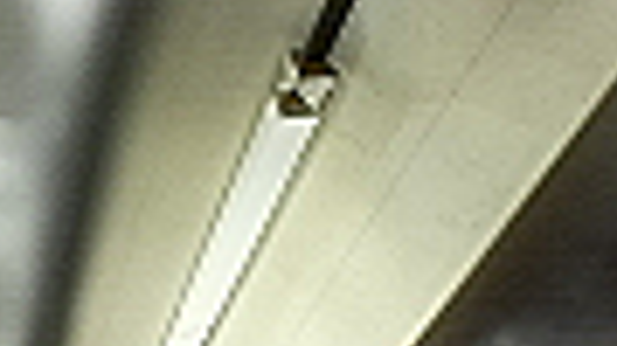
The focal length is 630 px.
Not the pixel distance, the real one: how far is the spot at (551, 273) from the spot at (558, 51)? Answer: 68.4 cm
Is distance camera to the spot at (294, 280) smaller than 200 cm? (yes/no) Answer: yes
How far is the spot at (350, 134) away from the spot at (370, 224)? Answer: 15.6 cm
distance camera the spot at (544, 72) Answer: 74.2 cm
How much more distant than the spot at (447, 121) is the spot at (370, 224)? Answer: 15.2 cm
From where this photo was taken, how far away is the spot at (551, 273)? Answer: 11.0 cm
What's the distance to the spot at (350, 134) from the camera position? Answer: 94.7 cm
In this photo, does the spot at (558, 51) lie less than 100 cm from the point the shot was taken from? (yes/no) Answer: yes
